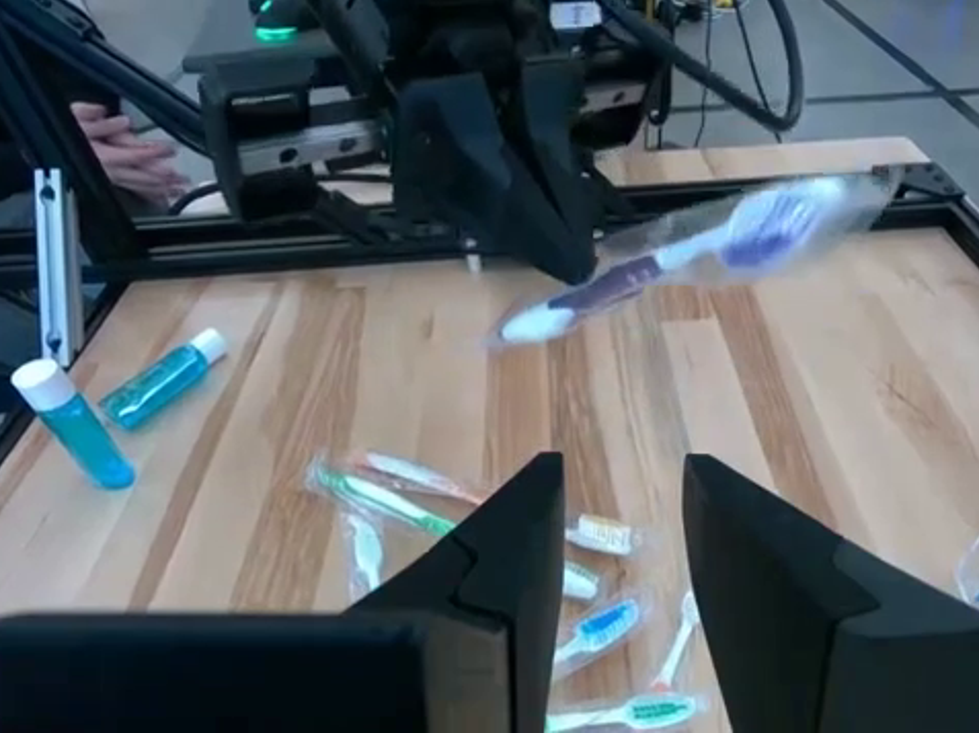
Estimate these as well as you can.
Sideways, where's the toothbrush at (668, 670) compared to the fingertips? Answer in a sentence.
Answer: The lateral shift required before the jaws line up with the toothbrush at (668, 670) is 41 mm to the right.
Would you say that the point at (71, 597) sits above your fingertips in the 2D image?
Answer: No.
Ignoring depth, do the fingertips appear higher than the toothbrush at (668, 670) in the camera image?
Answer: Yes.
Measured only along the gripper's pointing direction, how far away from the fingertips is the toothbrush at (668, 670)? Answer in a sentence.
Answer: The toothbrush at (668, 670) lies ahead of the gripper tips, along the gripper axis, by 153 mm.
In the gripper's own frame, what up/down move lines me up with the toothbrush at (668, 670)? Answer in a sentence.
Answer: The up/down offset of the toothbrush at (668, 670) from the tool axis, in the gripper's frame, is 196 mm down.
